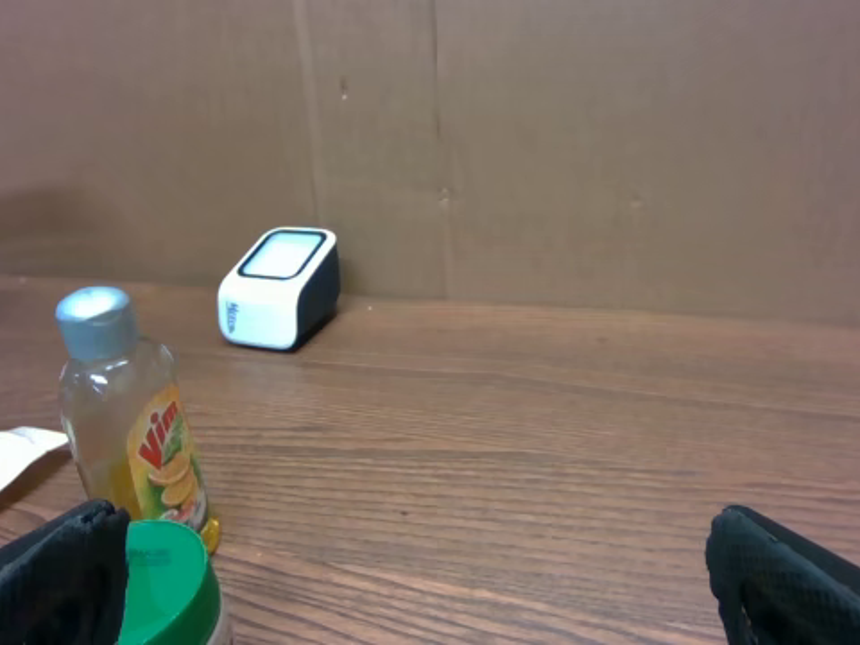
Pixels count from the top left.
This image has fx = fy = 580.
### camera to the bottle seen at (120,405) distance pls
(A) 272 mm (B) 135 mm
(A) 272 mm

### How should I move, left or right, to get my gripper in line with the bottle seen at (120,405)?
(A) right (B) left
(B) left

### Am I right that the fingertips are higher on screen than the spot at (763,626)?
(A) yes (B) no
(A) yes

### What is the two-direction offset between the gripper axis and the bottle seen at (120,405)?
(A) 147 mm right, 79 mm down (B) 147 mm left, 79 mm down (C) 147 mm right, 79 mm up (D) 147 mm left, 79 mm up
(B) 147 mm left, 79 mm down

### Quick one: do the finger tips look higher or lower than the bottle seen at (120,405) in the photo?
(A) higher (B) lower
(B) lower

